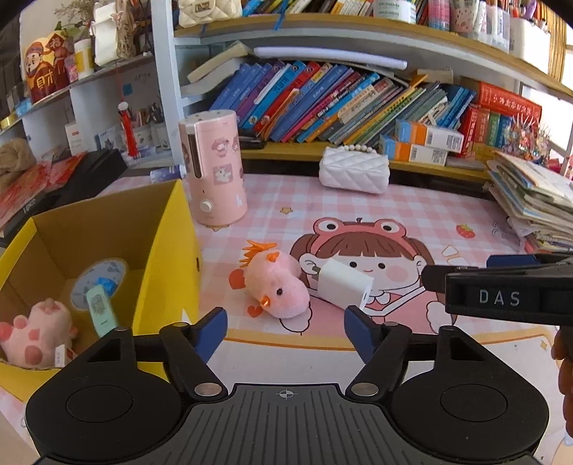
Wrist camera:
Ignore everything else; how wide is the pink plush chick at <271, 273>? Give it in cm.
Roughly 6.2cm.

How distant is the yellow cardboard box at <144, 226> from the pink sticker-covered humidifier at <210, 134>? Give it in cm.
Roughly 14.2cm in a straight line.

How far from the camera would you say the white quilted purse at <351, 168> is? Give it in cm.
The white quilted purse at <351, 168> sits about 43.3cm away.

